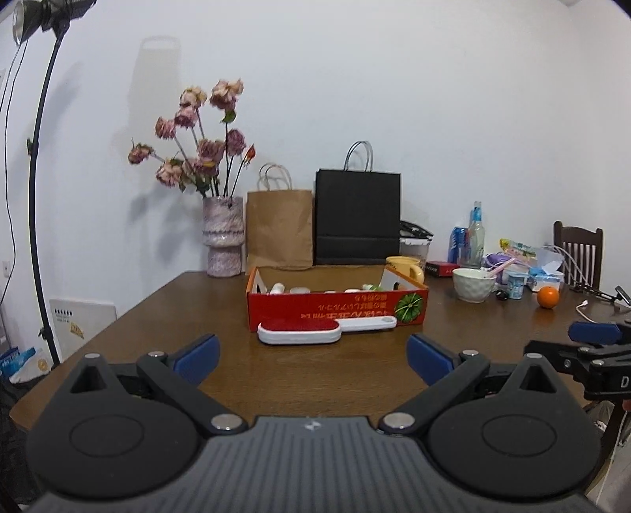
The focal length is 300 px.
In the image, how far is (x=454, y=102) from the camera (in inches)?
35.42

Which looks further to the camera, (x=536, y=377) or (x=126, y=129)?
(x=126, y=129)

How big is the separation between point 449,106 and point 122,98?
124.5 cm

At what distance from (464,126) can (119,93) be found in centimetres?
133.2

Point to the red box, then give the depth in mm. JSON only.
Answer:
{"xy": [337, 310], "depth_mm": 500}

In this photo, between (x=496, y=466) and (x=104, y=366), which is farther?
(x=104, y=366)

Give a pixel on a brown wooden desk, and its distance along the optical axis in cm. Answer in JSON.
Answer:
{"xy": [315, 375], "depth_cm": 36.6}

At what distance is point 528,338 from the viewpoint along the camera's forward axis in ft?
1.43

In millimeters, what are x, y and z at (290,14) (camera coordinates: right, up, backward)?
(-88, 920, -801)

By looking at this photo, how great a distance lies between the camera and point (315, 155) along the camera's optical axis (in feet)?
3.02

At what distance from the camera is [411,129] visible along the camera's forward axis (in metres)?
0.92

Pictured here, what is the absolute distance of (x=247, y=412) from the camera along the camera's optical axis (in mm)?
283

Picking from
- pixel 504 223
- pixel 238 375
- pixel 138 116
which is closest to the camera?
pixel 238 375

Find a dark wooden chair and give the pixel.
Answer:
[577,253]

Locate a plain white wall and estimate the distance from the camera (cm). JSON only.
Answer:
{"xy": [434, 99], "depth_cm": 89.6}

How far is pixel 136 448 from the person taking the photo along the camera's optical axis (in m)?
0.04

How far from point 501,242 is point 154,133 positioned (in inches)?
52.64

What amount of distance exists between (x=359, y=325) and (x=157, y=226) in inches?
31.64

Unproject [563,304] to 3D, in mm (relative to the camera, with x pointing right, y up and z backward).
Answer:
(712, -117, -608)

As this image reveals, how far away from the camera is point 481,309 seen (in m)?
0.61

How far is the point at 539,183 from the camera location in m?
0.97
